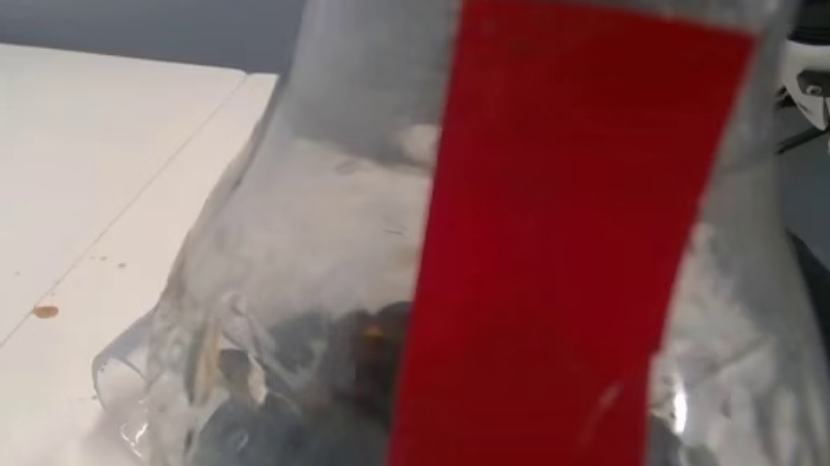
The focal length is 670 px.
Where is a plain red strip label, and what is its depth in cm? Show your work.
Pixel: (549, 314)
Opposite edges: (411, 325), (649, 365)
Size in the image = sqrt((649 - 411)^2 + (365 - 325)^2) = 241 px
True size ≈ 2.1 cm
Distance = focal length * true size / size in the image = 670 * 2.1 / 241 = 5.8 cm
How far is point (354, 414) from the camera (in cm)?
6.2
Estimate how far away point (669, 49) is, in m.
0.053
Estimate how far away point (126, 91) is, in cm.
59.1
